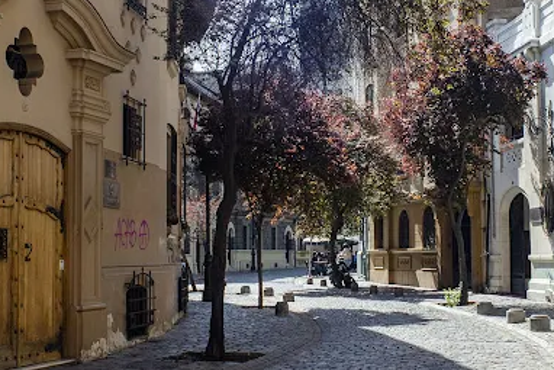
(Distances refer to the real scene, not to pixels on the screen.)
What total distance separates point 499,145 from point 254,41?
667 inches

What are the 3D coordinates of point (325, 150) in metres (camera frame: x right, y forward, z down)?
(1.38, 26.40, -0.99)

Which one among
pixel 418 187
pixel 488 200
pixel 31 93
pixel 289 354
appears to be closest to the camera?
pixel 31 93

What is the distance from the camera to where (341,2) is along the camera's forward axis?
43.1ft

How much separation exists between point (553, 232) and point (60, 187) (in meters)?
15.6

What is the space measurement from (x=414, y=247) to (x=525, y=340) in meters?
20.5

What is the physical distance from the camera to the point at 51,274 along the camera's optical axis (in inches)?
489

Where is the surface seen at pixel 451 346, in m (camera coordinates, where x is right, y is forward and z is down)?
(2.81, 14.87, 2.59)

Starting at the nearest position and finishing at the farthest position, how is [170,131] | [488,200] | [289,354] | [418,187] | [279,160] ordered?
[289,354]
[170,131]
[279,160]
[488,200]
[418,187]

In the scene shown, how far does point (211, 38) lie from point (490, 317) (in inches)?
402

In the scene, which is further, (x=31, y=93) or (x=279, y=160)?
(x=279, y=160)

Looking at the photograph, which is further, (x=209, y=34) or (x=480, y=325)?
(x=480, y=325)

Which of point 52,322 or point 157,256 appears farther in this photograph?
point 157,256

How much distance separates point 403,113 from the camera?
24.8m

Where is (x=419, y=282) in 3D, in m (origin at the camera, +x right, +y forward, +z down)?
(5.36, 34.73, 3.64)

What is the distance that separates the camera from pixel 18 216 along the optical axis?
38.3 ft

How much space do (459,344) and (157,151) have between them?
6144 mm

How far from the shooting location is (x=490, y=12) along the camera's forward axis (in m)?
30.7

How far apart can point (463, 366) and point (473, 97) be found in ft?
40.1

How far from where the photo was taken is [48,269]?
12.4 meters

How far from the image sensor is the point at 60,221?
12612 millimetres

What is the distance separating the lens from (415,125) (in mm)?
24360

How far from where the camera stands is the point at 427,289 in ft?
110
